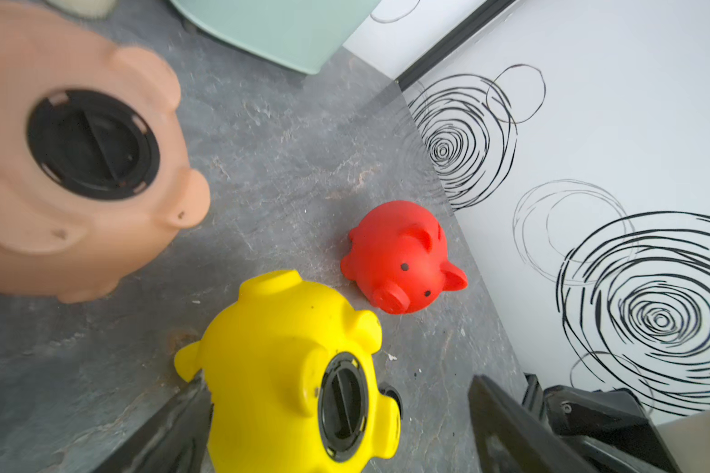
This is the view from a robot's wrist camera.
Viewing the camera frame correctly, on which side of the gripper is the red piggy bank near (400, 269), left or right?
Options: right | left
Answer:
right
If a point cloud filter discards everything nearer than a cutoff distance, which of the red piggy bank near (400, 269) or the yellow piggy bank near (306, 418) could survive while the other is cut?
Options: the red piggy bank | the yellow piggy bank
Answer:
the red piggy bank
